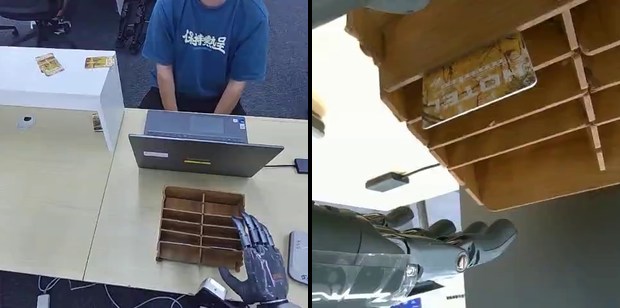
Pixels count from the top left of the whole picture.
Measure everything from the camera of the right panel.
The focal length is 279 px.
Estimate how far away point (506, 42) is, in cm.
13.2
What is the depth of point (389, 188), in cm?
56.1
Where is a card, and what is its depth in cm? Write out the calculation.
Pixel: (476, 80)
Edge pixels: (422, 100), (529, 57)
Apparent size = √((529 - 422)² + (100 - 57)²) = 115 px
Physical size ≈ 5.4 cm
Distance from the camera = focal length × physical size / apparent size = 279 × 5.4 / 115 = 13.1 cm
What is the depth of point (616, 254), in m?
0.259
